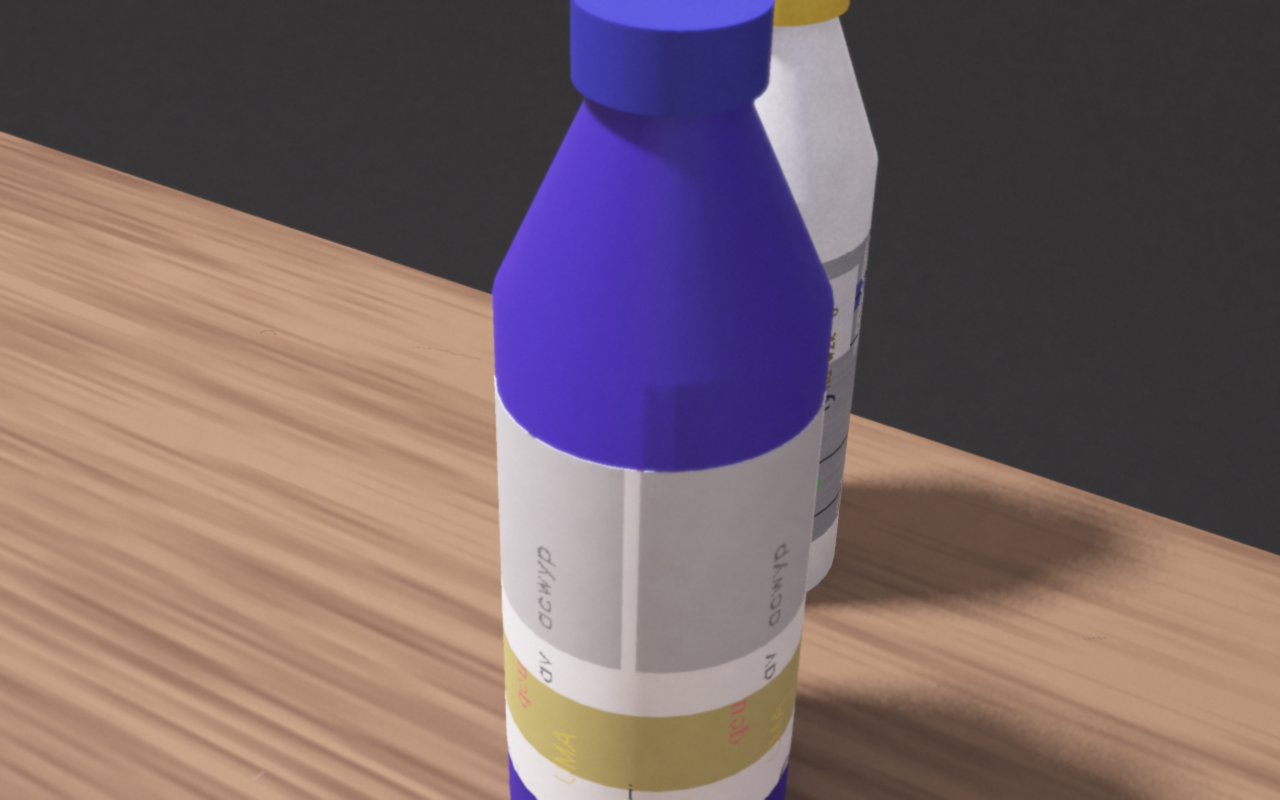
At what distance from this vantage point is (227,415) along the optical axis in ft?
1.437

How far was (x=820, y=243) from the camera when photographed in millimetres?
328

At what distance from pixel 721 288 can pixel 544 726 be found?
9.6 cm

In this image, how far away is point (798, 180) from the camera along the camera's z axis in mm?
319

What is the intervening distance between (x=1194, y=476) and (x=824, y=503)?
1527mm

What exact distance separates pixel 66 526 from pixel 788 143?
0.665 feet

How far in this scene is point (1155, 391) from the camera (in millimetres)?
1928

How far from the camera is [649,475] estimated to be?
0.254 meters

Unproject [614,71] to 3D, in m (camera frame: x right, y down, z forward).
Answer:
(-0.004, -0.047, 0.234)

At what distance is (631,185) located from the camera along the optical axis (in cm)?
24.1

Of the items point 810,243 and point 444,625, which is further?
point 444,625

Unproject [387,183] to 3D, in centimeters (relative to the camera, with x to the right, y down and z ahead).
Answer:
(-36.2, -31.0, 234.3)

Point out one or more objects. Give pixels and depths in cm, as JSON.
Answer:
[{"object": "bottle", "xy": [659, 422], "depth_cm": 24.9}]

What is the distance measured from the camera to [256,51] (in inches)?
108.01

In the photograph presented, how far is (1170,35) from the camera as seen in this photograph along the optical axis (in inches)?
113.75

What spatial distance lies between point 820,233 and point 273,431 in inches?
6.89

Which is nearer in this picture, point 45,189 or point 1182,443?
point 45,189

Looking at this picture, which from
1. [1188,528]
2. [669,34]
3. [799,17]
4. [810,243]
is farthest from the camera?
[1188,528]
